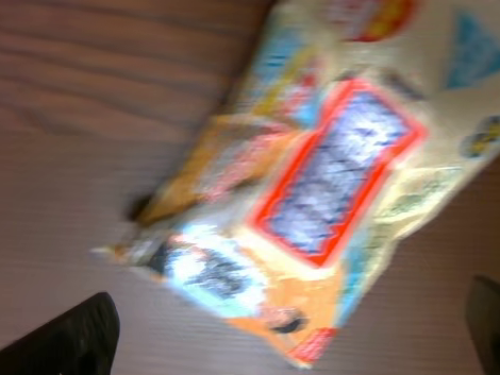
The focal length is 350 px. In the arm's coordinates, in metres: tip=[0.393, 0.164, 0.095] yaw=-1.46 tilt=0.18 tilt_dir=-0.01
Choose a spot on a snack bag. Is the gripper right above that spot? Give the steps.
Snack bag: pixel (290, 205)
Spot straight below the gripper: (278, 205)
Offset right in the picture ≈ 0.005 m
Offset up in the picture ≈ 0.014 m
Picture right, in the arm's axes = (cos(yaw), sin(yaw)) = (cos(-1.46), sin(-1.46)) = (0.111, -0.994)
Picture up, in the arm's axes = (-sin(yaw), cos(yaw)) = (0.994, 0.111)
Move = offset right × picture right + offset up × picture up = 0.005 × (0.111, -0.994) + 0.014 × (0.994, 0.111) = (0.014, -0.003) m
New position = tip + move = (0.393, 0.164) + (0.014, -0.003) = (0.407, 0.161) m
Distance to move = √(0.014² + (-0.003)²) = 0.014 m
Lined up (within 0.02 m)? 0.014 < 0.02, so yes
